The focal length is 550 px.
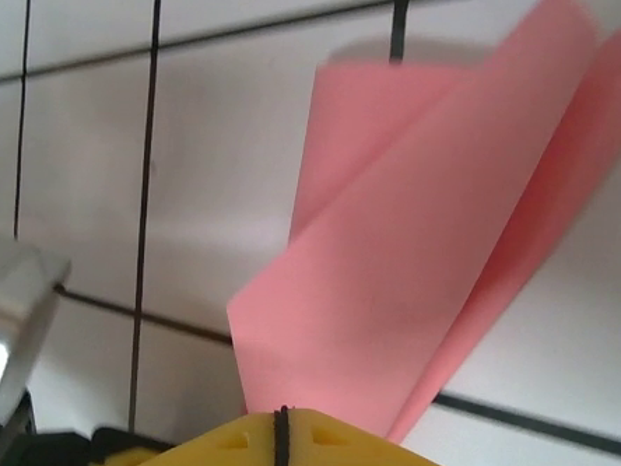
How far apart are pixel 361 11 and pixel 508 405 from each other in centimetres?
10.7

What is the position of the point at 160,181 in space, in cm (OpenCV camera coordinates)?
(-5.5, -1.9, 19.9)

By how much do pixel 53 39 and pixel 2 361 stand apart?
0.190 m

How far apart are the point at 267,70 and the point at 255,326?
79 mm

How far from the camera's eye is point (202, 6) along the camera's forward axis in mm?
188

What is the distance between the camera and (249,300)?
0.566 feet

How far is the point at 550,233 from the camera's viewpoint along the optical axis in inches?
4.88

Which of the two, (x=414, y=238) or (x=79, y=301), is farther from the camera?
(x=79, y=301)

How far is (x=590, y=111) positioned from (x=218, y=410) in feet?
0.450

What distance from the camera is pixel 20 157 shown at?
0.852 ft

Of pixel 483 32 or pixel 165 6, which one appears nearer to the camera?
pixel 483 32

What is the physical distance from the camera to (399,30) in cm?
14.6

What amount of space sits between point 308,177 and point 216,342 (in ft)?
0.210

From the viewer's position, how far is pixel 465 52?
13.6 cm

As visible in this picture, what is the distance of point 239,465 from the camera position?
71 millimetres

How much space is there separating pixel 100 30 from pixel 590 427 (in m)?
0.218

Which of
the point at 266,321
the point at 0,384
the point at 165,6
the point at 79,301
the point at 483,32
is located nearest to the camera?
the point at 0,384

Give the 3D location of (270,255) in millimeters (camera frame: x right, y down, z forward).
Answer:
(-12, 7, 169)

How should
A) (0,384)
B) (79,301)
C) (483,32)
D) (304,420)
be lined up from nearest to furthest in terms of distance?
(304,420) → (0,384) → (483,32) → (79,301)

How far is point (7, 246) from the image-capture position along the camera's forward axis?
12.5 centimetres

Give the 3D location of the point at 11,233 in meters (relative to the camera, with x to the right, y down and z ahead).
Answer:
(-0.149, 0.000, 0.264)

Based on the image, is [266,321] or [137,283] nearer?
[266,321]

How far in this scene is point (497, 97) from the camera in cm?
13.1
